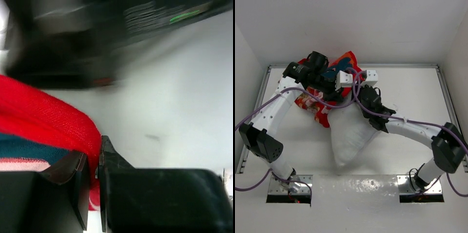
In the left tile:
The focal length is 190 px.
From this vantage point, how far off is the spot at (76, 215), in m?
0.076 metres
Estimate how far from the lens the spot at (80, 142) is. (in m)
0.127 metres
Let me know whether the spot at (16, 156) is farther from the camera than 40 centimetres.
no
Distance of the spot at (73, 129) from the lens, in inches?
5.1 inches
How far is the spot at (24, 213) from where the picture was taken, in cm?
3.3 centimetres
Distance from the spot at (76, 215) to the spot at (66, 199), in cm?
2.9 centimetres
